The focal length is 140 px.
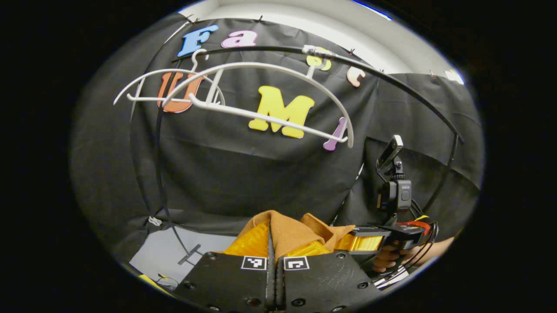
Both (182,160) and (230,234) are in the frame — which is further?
(230,234)

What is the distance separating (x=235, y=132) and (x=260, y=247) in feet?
2.33

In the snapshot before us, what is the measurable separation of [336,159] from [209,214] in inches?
40.39

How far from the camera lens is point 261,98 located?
0.67 meters

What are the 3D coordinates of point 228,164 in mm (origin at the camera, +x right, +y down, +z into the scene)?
(-289, 34, 775)

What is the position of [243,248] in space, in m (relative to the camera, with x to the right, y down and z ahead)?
(-0.025, 0.073, 0.080)

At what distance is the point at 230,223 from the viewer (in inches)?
37.83

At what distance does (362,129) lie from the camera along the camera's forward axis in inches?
32.30

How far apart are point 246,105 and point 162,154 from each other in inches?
24.55

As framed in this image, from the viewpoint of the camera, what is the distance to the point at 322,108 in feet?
2.45

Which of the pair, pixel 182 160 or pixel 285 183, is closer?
pixel 182 160

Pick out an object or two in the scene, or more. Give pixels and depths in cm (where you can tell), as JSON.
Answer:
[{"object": "brown garment", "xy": [296, 230], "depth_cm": 11.1}, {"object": "white hanger", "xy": [261, 94]}, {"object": "black rail", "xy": [401, 86]}]

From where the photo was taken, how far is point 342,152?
877mm

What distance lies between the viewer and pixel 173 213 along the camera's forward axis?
806mm

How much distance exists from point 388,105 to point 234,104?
44.14 inches

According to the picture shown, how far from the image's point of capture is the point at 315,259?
6.0 cm

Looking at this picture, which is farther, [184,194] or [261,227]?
[184,194]

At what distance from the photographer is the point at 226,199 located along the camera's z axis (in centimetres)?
86.1
